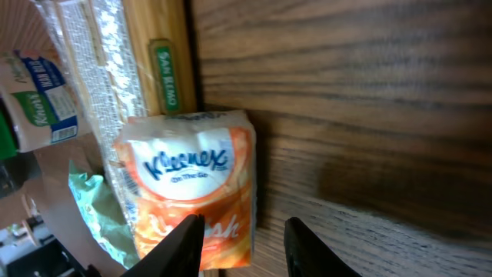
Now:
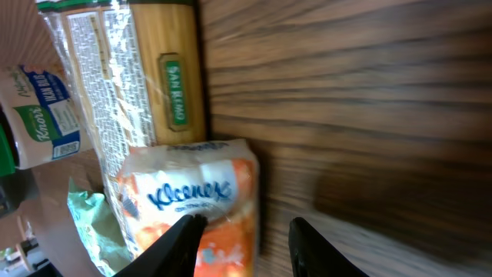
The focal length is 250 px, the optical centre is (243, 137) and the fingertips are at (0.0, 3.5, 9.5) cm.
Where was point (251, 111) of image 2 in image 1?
[240, 102]
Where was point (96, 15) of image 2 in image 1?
[86, 2]
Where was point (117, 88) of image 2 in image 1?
[110, 75]
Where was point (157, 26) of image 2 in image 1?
[145, 11]
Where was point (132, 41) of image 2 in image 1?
[122, 27]
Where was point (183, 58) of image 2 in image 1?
[173, 45]
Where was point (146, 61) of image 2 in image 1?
[136, 47]
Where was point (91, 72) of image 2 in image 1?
[86, 59]
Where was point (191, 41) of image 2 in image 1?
[181, 30]
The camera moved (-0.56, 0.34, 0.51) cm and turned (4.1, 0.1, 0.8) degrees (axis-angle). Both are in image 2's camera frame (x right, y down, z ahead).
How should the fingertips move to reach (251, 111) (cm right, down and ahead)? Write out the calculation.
Match in image 1: (240, 102)
Lens distortion: small
With the camera's turn undone = (240, 102) rotated by (-4.1, -0.1, -0.8) degrees = (239, 120)
Disparity in x = 239 - 251 = -12 px
Pixels from centre = 239 - 243 = -4 px
Depth = (focal length × move right - pixels from centre × move ahead) / disparity = (250 × (-0.56) - (-4) × 0.51) / (-12) = (-140 - (-2.04)) / (-12) = -137.96 / (-12) = 11.5 cm
Right of the camera = (x - centre x) × depth / focal length = (251 - 243) × 11.5 / 250 = 0.4 cm
Down from the camera = (y - centre y) × depth / focal length = (111 - 137) × 11.5 / 250 = -1.2 cm
From the fingertips = (right, down, depth) - fingertips = (0.4, -1.2, 11.5) - (0.0, 3.5, 9.5) = (0.4, -4.7, 2.0) cm
Would closing now pinch that exact spot? no
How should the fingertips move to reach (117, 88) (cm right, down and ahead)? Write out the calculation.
Match in image 1: (110, 75)
Lens distortion: small
With the camera's turn undone = (110, 75) rotated by (-4.1, -0.1, -0.8) degrees = (111, 95)
Disparity in y = 95 - 88 = 7 px, too small to triangulate
Depth by eye ≈ 10.5 cm
Right of the camera = (x - centre x) × depth / focal length = (117 - 243) × 10.5 / 250 = -5.3 cm
Down from the camera = (y - centre y) × depth / focal length = (88 - 137) × 10.5 / 250 = -2.1 cm
From the fingertips = (right, down, depth) - fingertips = (-5.3, -2.1, 10.5) - (0.0, 3.5, 9.5) = (-5.3, -5.6, 1.0) cm
Would closing now pinch that exact spot? no
